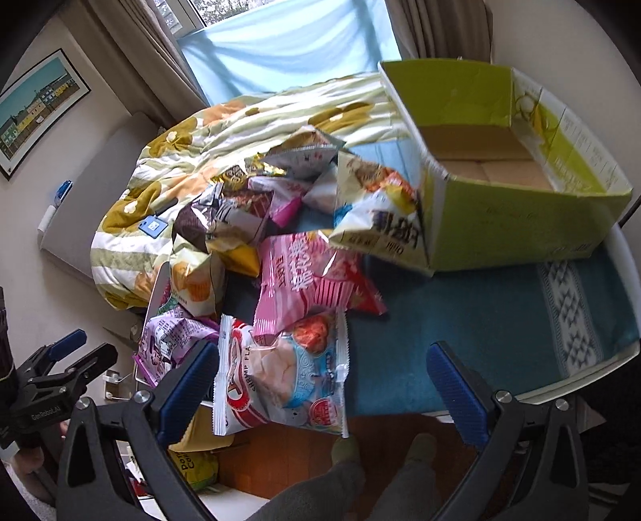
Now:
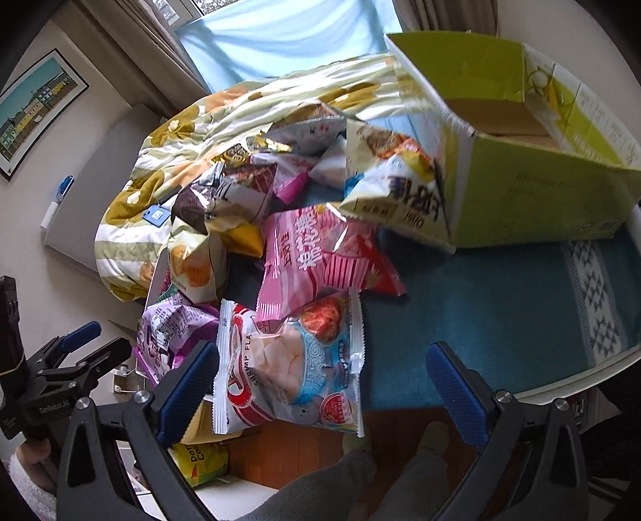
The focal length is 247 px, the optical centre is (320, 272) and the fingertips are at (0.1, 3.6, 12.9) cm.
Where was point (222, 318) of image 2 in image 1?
[222, 331]
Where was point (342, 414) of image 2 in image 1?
[328, 417]
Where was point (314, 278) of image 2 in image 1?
[305, 298]
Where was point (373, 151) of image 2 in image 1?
[361, 183]
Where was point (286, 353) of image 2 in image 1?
[281, 363]
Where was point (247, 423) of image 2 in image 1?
[244, 424]
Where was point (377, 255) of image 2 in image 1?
[361, 278]
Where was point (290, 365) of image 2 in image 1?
[283, 374]
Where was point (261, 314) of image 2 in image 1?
[258, 329]
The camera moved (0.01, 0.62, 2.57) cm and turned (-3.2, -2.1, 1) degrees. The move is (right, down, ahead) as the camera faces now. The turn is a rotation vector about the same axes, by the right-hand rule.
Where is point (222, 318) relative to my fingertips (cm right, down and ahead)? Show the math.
In image 1: (222, 331)
Lens distortion: too large to triangulate
Depth by eye ≈ 21.0 cm
Right of the camera ≈ -8.9 cm
Down from the camera ≈ 4.1 cm
Offset = (right, down, depth) - fingertips = (-8.9, 4.1, 21.0) - (0.1, 3.6, 12.9) = (-9.0, 0.5, 8.1) cm
Between the fingers? no
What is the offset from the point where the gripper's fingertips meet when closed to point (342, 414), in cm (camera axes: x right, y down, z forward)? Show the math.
In image 1: (328, 417)
Lens distortion: too large to triangulate
Depth by eye ≈ 14.6 cm
Right of the camera ≈ 1.5 cm
Down from the camera ≈ 9.6 cm
Offset = (right, down, depth) - fingertips = (1.5, 9.6, 14.6) - (0.1, 3.6, 12.9) = (1.4, 6.0, 1.7) cm
Between the fingers? no
